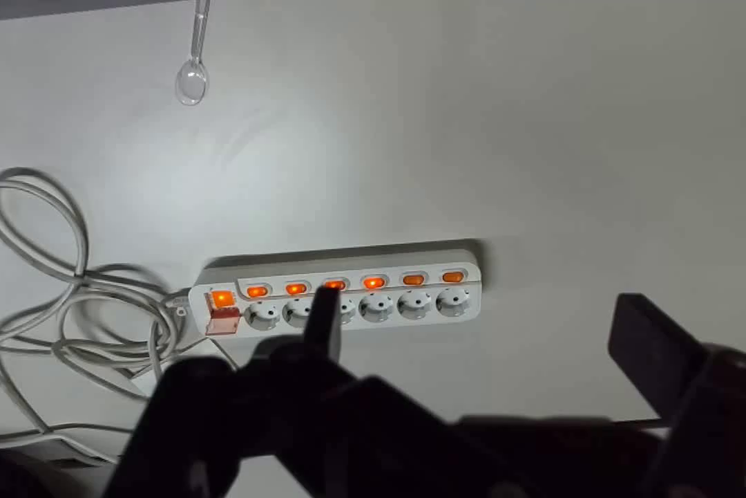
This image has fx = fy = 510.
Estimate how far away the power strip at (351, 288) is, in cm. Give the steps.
Physical span ≈ 32.0 cm
Endpoints: (187, 302), (484, 277)
Span in pixels = √((484 - 187)² + (302 - 277)²) = 298 px
Distance from the camera = focal length × physical span / span in pixels = 510 × 32.0 / 298 = 54.8 cm
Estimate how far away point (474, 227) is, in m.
0.551
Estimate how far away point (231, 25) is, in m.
0.447
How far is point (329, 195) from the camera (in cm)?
53.0
